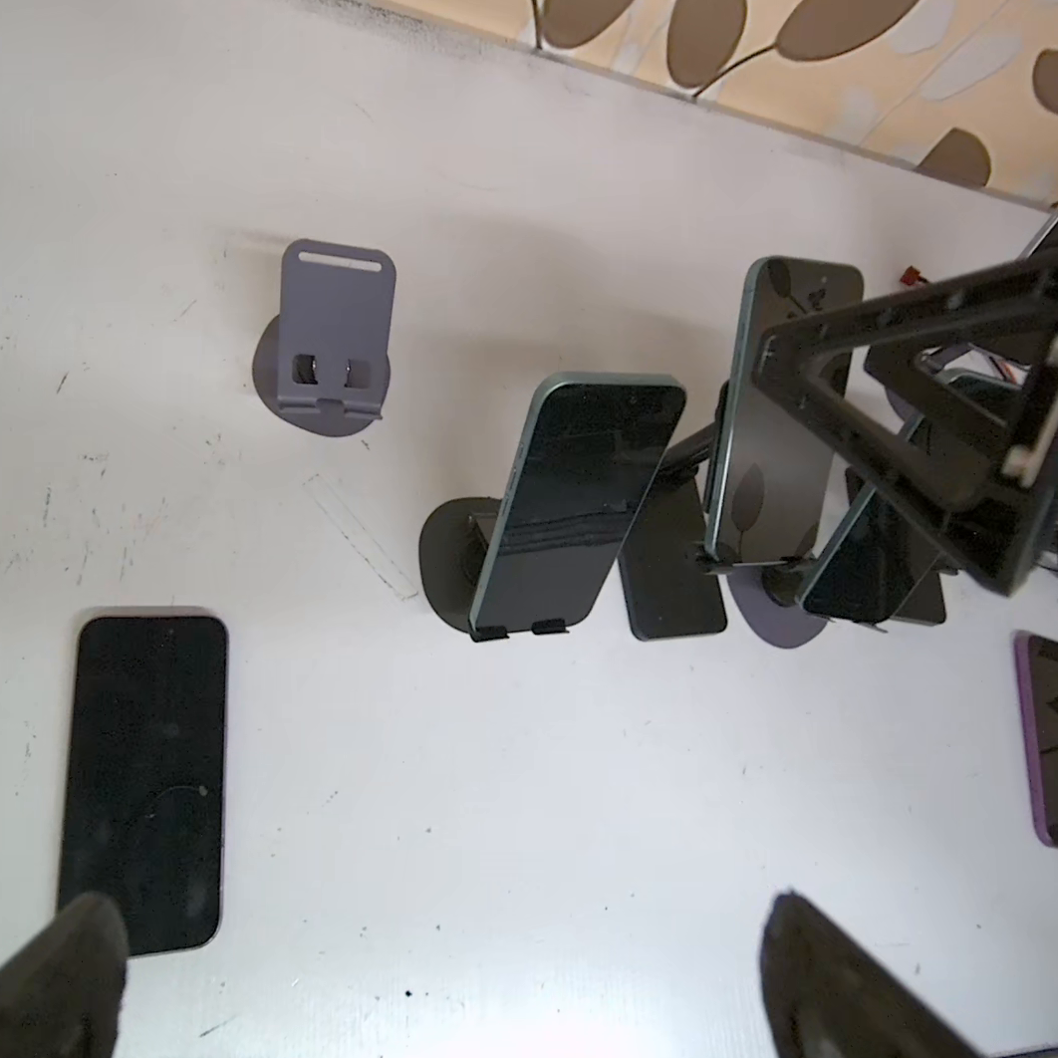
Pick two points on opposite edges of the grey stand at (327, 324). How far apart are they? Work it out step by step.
Actual size ≈ 10.6 cm
Opposite edges: (311, 431), (340, 245)
Size in the image = √((340 - 311)² + (431 - 245)²) = 188 px
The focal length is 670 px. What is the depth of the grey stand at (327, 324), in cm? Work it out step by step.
Depth = focal length · actual size / size in the image = 670 · 10.6 / 188 = 37.8 cm
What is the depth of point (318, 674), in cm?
36.5
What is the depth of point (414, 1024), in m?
0.330
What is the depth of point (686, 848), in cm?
39.7
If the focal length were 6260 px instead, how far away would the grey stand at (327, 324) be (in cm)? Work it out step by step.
Depth = focal length · actual size / size in the image = 6260 · 10.6 / 188 = 353.0 cm
